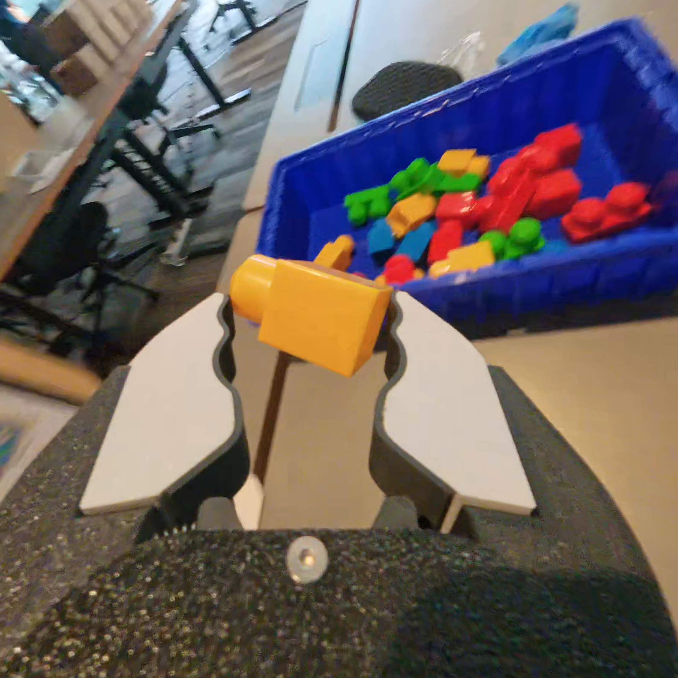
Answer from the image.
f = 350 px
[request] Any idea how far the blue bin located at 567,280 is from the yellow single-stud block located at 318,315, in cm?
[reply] 28.7cm or so.
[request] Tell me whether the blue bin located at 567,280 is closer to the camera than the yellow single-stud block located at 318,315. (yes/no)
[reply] no
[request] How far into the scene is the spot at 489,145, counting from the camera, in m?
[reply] It's about 0.459m away.
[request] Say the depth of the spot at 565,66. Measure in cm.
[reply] Looks like 38.2cm.
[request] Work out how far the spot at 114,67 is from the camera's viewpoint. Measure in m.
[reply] Around 1.716m.
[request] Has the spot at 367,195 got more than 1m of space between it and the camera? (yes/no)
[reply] no
